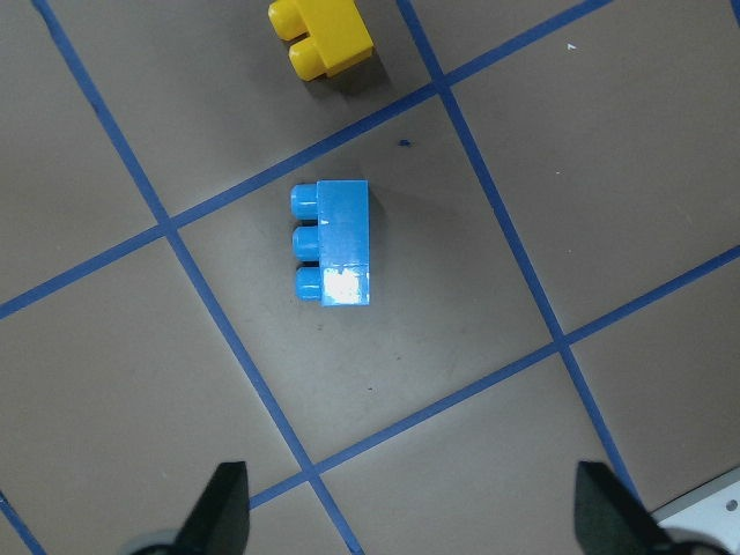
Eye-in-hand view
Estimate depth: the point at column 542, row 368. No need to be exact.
46 cm
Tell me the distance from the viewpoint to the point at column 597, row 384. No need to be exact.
46 cm
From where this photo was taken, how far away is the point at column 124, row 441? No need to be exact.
44 cm
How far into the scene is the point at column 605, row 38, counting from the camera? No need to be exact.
42 cm
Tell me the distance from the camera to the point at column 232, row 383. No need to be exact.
44 cm
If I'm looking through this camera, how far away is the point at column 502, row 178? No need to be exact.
43 cm
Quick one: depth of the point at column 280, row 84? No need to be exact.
41 cm
